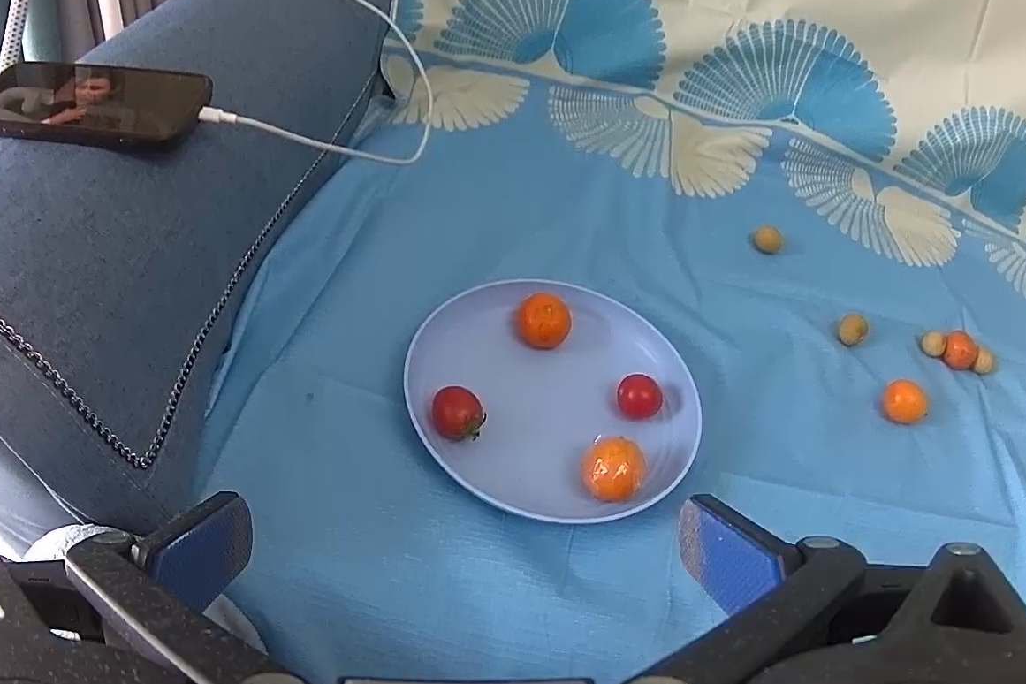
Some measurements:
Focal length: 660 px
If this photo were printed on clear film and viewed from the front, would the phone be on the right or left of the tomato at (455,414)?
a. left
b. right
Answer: a. left
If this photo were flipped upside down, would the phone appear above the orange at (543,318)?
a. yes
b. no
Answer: b. no
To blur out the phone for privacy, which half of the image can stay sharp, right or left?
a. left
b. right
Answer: b. right
